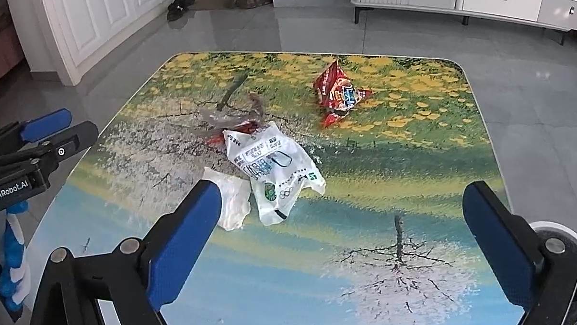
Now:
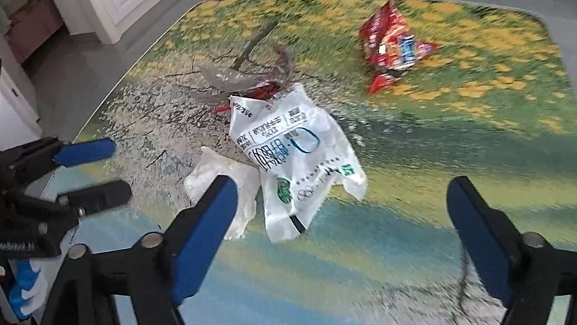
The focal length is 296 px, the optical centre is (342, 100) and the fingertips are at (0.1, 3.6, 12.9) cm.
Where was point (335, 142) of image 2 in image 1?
[302, 159]
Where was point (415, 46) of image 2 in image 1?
[355, 93]
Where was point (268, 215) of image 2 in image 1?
[260, 208]
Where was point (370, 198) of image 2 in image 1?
[329, 195]
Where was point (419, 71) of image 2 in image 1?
[358, 111]
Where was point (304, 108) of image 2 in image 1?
[279, 138]
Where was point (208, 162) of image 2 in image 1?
[210, 178]
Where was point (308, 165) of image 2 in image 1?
[285, 174]
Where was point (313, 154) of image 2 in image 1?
[288, 167]
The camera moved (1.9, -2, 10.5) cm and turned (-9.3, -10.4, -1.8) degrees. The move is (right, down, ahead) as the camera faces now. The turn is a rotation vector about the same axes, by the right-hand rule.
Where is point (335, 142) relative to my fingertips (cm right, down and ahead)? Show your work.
In image 1: (302, 159)
Lens distortion: small
With the camera's turn undone = (302, 159) rotated by (9.3, 10.4, 1.8) degrees = (355, 109)
Parallax in y = 109 - 142 = -33 px
Pixels from centre = 109 - 100 = 9 px
Depth = (focal length · move down - pixels from centre · move ahead) / parallax = (296 · (-2) - 9 · 10.5) / (-33) = (-592 - 94.5) / (-33) = -686.5 / (-33) = 20.8 cm
Right of the camera = (x - centre x) · depth / focal length = (335 - 342) · 20.8 / 296 = -0.5 cm
Down from the camera = (y - centre y) · depth / focal length = (142 - 100) · 20.8 / 296 = 3.0 cm
Offset = (right, down, depth) - fingertips = (-0.5, 3.0, 20.8) - (0.1, 3.6, 12.9) = (-0.6, -0.6, 7.9) cm
If I closed now, would that point be between the fingertips? no
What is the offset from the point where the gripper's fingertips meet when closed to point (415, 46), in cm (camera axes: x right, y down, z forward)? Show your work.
In image 1: (355, 93)
Lens distortion: small
With the camera's turn undone = (355, 93) rotated by (9.3, 10.4, 1.8) degrees = (412, 45)
Parallax in x = 412 - 415 = -3 px, too small to triangulate
Estimated depth ≈ 28.1 cm
Right of the camera ≈ 7.2 cm
Down from the camera ≈ -5.3 cm
Offset = (right, down, depth) - fingertips = (7.2, -5.3, 28.1) - (0.1, 3.6, 12.9) = (7.1, -8.9, 15.2) cm
If I closed now, would that point be between the fingertips? no
